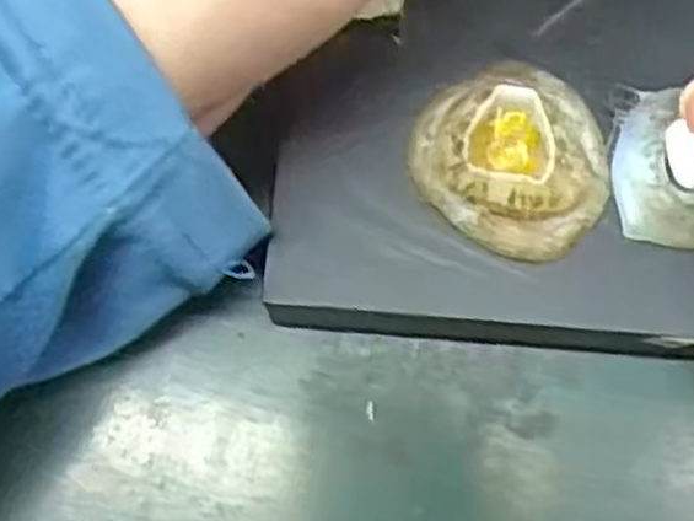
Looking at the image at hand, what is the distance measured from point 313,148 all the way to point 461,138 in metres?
0.033

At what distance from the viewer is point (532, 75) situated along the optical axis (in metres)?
0.208

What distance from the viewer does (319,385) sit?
21.6 cm

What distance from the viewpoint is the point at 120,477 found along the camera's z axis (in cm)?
21.1

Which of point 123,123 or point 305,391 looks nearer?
point 123,123

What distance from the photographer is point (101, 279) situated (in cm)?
18.0

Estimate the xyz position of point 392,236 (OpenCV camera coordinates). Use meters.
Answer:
(0.010, -0.005, 0.204)

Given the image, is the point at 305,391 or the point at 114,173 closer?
the point at 114,173

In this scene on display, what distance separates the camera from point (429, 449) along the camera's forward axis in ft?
0.699

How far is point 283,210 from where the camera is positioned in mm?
204

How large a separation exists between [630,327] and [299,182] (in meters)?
0.077

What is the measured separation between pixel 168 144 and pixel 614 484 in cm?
12.3

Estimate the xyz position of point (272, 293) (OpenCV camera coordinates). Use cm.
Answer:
(-1.6, 0.7, 20.1)

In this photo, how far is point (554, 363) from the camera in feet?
0.709

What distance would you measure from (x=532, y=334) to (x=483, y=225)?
27 millimetres

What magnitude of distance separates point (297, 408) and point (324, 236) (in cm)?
4.0

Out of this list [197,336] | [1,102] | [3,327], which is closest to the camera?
[1,102]

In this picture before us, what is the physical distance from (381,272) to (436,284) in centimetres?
1.2

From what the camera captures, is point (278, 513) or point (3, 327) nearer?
point (3, 327)

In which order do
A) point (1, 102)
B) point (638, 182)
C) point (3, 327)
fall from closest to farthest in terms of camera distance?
point (1, 102) < point (3, 327) < point (638, 182)

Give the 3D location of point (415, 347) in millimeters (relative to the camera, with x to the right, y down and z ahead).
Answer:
(16, 20, 219)

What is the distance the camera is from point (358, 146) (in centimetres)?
20.6

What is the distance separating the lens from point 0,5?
153 millimetres
